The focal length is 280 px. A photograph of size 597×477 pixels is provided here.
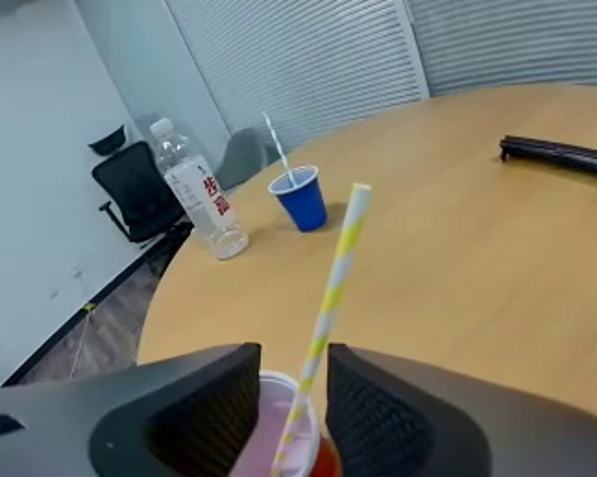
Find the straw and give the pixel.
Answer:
[337,276]

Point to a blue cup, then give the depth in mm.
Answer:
(302, 198), 373 mm

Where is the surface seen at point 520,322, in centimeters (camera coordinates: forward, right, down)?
(18.1, 17.0, 6.9)

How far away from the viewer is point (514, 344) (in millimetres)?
171

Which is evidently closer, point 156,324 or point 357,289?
point 357,289

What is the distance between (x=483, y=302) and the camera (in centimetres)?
21.0

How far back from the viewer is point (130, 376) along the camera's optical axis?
6.5 cm

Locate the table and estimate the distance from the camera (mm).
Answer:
[538,276], 199 mm

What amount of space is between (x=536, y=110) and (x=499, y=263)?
1.468 feet

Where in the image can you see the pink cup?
(243,463)

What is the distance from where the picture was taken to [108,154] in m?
2.100

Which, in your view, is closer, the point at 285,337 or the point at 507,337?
the point at 507,337

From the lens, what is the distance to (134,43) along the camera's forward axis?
1.475 metres

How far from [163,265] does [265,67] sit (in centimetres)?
187.3

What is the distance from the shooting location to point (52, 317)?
76.35 inches

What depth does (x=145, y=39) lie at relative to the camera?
4.576 feet

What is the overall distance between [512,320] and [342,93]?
3.538ft

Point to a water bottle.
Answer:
(200, 195)

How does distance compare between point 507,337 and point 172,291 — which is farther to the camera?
point 172,291

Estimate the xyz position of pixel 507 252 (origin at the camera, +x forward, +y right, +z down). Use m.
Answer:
(0.235, 0.202, 0.017)

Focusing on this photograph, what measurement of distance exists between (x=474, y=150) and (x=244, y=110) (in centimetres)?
126.3

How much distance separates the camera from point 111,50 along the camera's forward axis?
1.653 m
